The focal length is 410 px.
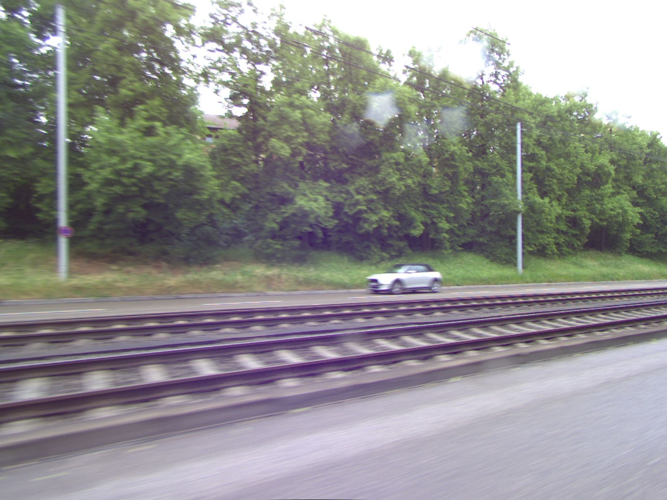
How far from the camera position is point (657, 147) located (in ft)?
158

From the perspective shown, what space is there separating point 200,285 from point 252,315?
30.9 feet

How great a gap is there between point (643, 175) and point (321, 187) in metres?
45.4

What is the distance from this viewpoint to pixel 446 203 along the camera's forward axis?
30.8m

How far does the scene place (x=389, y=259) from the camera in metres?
26.5

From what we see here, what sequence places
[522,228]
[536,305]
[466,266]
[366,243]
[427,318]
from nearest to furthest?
[427,318]
[536,305]
[366,243]
[466,266]
[522,228]

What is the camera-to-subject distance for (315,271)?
68.6 feet

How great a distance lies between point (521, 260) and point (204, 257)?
80.7ft

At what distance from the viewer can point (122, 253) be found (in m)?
19.2

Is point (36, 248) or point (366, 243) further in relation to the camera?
point (366, 243)

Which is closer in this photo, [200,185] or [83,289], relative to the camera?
[83,289]

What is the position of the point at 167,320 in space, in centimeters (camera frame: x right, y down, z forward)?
(-378, 154, 919)

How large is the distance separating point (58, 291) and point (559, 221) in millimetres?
39110

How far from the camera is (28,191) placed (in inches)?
1026

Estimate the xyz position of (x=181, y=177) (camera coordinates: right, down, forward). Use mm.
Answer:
(-6923, -3172, 18405)

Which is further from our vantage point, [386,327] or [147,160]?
[147,160]

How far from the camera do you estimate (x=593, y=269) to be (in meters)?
34.8

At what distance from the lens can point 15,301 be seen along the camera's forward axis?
532 inches

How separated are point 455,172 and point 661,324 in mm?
22851

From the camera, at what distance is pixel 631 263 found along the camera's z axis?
40823 mm

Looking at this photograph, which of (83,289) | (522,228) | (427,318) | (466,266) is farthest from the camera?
(522,228)

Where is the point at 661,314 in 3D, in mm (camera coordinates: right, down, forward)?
(8407, 1592, 10819)

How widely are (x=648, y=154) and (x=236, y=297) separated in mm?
55261
